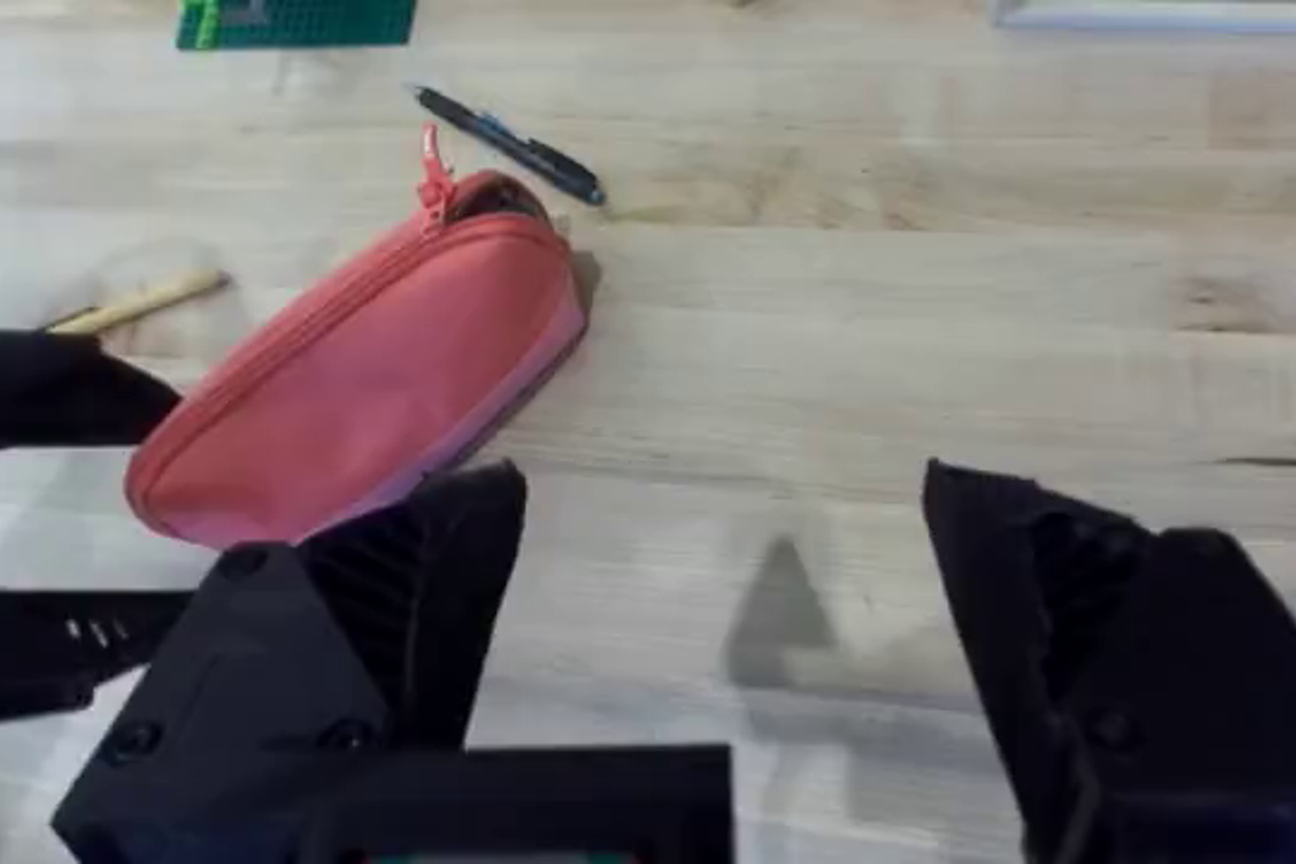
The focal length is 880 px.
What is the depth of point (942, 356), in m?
0.418
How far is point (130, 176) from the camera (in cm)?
53.9
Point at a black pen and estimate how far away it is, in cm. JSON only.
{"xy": [529, 152], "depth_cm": 47.9}
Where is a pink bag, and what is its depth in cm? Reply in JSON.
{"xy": [375, 380], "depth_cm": 38.7}
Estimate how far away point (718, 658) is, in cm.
40.6
